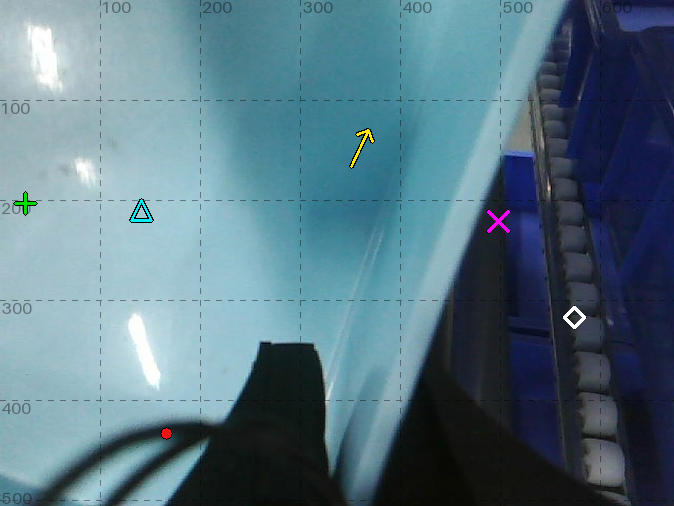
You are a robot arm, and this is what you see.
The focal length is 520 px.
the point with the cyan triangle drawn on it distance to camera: 6.5 inches
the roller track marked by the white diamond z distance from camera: 17.3 inches
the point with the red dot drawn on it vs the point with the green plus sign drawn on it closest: the point with the green plus sign drawn on it
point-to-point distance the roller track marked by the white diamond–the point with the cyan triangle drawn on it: 15.2 inches
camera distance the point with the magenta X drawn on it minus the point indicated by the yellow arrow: 11.6 inches
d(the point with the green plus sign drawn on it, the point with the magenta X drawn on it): 14.7 inches
